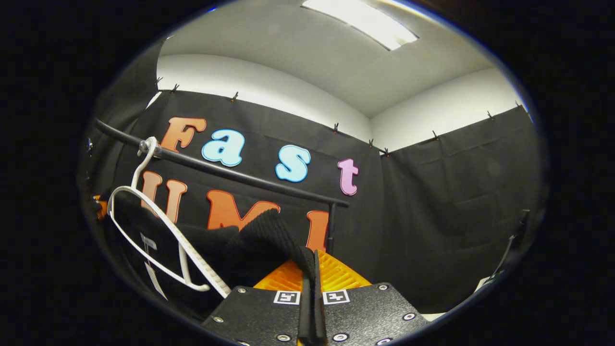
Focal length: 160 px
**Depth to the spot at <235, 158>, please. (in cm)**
Roughly 74.7 centimetres.

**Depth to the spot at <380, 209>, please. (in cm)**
Roughly 108.2 centimetres.

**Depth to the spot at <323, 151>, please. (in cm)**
Roughly 101.1 centimetres.

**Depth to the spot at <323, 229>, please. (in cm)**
Roughly 81.7 centimetres.

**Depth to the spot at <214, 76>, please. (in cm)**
Roughly 109.9 centimetres.

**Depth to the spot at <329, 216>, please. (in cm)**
Roughly 35.4 centimetres.

